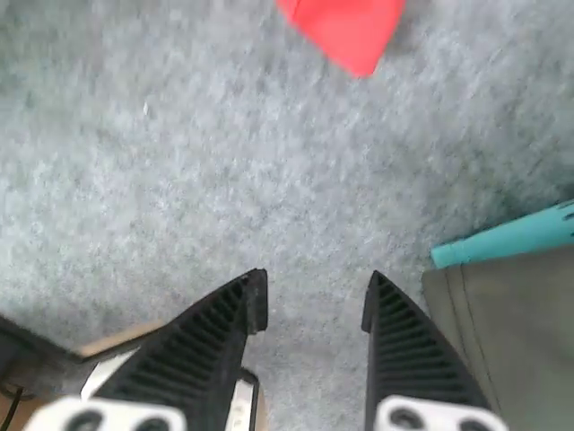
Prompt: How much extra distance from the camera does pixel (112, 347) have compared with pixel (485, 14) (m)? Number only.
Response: 0.071

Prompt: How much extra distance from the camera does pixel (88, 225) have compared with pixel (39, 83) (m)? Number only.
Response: 0.029

